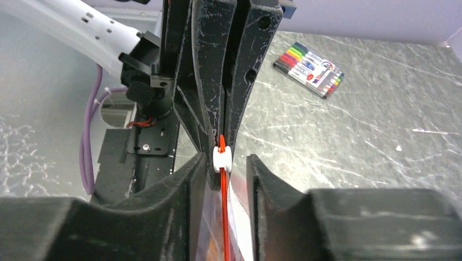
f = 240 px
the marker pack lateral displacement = Right: 7in
